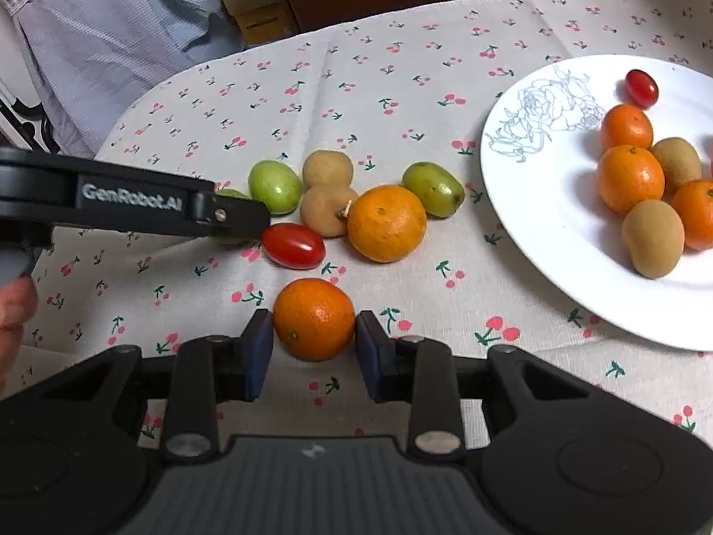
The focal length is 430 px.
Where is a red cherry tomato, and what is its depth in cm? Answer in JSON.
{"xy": [290, 244], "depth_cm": 19.6}
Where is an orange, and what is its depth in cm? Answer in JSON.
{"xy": [312, 314], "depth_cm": 13.6}
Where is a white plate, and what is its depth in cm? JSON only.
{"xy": [540, 134], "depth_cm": 19.9}
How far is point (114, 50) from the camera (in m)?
0.561
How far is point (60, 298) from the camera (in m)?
0.251
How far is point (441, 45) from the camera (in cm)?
29.8
